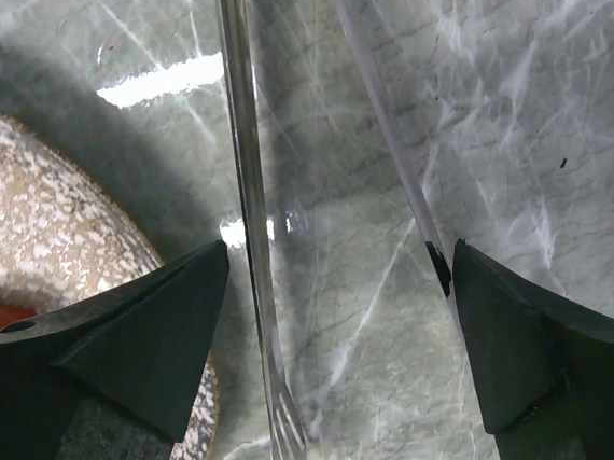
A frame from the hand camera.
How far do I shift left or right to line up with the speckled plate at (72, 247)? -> Left 4.1 inches.
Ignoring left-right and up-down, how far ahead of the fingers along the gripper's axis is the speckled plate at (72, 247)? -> 0.3 inches.
